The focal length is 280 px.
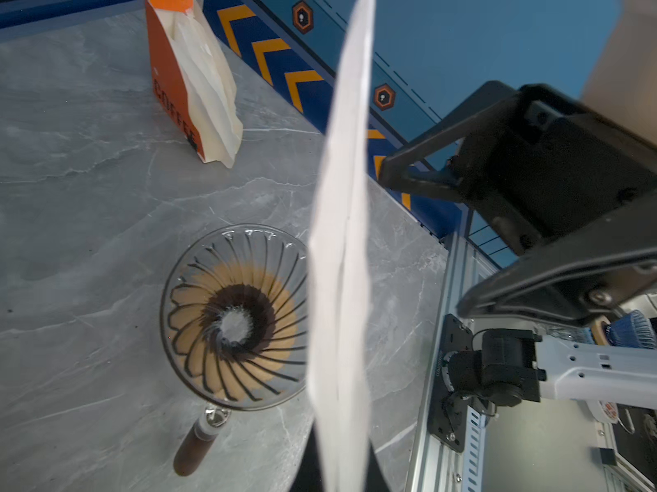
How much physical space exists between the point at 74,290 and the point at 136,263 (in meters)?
0.055

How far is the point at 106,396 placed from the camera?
26.5 cm

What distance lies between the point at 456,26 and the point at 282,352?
0.500 m

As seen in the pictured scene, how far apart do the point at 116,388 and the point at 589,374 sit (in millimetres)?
510

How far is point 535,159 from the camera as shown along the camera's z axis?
5.56 inches

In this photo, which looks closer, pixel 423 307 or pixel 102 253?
pixel 102 253

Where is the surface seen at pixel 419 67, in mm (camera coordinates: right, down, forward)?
(160, -292, 470)

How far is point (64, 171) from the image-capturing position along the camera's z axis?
1.039 feet

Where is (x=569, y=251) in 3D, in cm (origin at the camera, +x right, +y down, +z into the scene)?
(8.7, 0.2, 9.6)

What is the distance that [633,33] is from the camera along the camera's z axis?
0.099 metres

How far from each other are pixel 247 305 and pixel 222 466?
16.9 cm

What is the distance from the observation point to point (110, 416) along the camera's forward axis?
26.1 centimetres

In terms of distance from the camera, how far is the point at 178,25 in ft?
1.032

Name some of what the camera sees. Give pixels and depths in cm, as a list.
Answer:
- orange box (165, 85): 36.9 cm

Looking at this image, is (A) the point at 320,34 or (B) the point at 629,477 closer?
(A) the point at 320,34

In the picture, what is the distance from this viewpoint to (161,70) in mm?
354

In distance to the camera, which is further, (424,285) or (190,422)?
(424,285)

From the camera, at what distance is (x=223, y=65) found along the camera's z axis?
0.348 m
